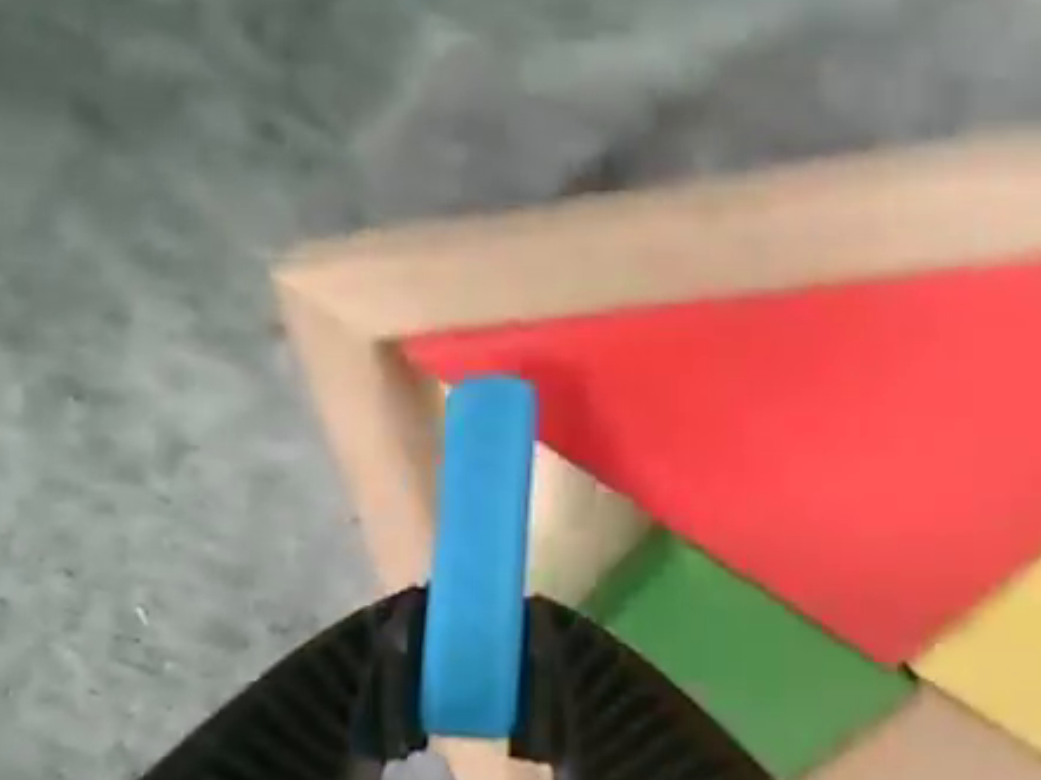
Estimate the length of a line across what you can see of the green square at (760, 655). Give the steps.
True size ≈ 3.8 cm
Edges: (635, 549), (856, 737)
Size in pixels = √((856 − 635)² + (737 − 549)²) = 290 px
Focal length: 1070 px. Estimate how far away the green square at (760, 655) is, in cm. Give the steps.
Depth = focal length × true size ÷ size in pixels = 1070 × 3.8 ÷ 290 = 14.0 cm
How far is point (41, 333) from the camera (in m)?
0.138
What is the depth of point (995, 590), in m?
0.124
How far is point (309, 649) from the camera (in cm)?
10.9
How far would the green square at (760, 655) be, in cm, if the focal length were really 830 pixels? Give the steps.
Depth = focal length × true size ÷ size in pixels = 830 × 3.8 ÷ 290 = 10.9 cm
